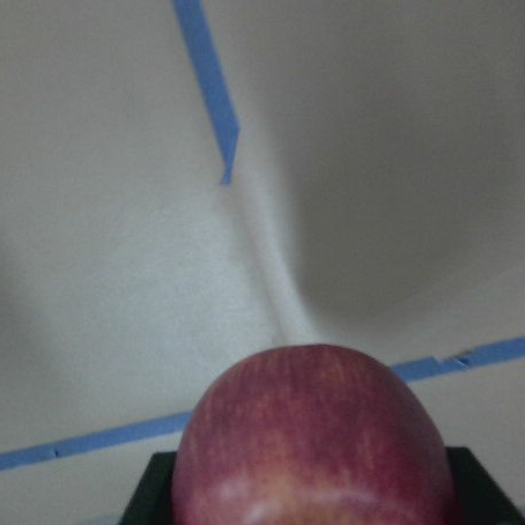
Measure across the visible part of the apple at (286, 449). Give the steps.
True size ≈ 7.0 cm
Opposite edges: (179, 449), (444, 449)
Size in pixels = 444 − 179 = 265 px
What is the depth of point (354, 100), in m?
0.191
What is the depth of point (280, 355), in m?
0.159
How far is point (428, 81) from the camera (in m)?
0.186
